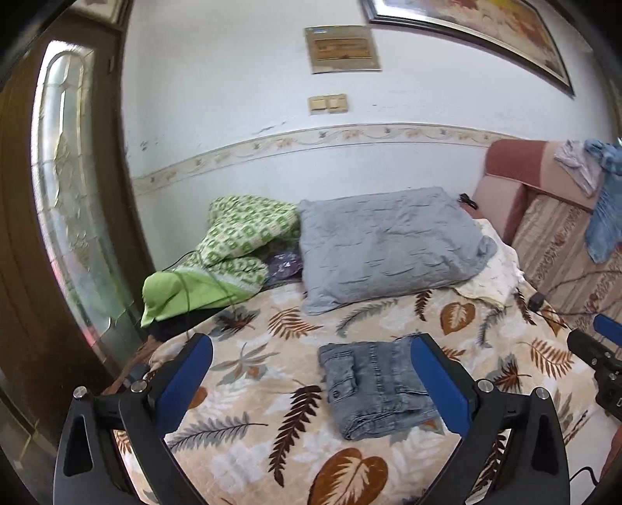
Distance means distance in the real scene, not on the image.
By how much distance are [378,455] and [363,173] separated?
3.402ft

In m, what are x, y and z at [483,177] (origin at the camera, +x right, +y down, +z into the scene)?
(0.924, -0.478, 0.953)

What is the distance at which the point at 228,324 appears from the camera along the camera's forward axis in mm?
680

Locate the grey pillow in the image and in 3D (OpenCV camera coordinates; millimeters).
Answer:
[389,245], at (244, -67, 701)

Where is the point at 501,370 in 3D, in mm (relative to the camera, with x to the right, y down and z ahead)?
(417, 226, 355)

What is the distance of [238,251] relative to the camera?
756 mm

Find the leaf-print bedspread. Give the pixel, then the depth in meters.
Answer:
[272, 435], 0.342 meters

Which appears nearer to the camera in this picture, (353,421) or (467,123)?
(353,421)

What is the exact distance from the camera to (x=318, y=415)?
37.9 centimetres

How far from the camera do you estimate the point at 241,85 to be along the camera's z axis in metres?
0.840

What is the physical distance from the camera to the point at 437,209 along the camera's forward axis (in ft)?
2.395

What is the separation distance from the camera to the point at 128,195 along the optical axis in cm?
90.5

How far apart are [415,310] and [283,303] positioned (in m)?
0.409

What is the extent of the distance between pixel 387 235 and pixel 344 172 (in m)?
0.443

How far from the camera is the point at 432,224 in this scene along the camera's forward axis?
0.705 meters

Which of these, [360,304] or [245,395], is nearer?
[245,395]

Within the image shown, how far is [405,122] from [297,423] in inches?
47.00

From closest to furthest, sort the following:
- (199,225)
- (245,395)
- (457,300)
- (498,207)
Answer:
1. (245,395)
2. (457,300)
3. (498,207)
4. (199,225)

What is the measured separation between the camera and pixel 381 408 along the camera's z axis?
309 mm

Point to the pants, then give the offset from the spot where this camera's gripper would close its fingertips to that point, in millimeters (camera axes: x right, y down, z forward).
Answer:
(375,383), offset (115, 167, 238)
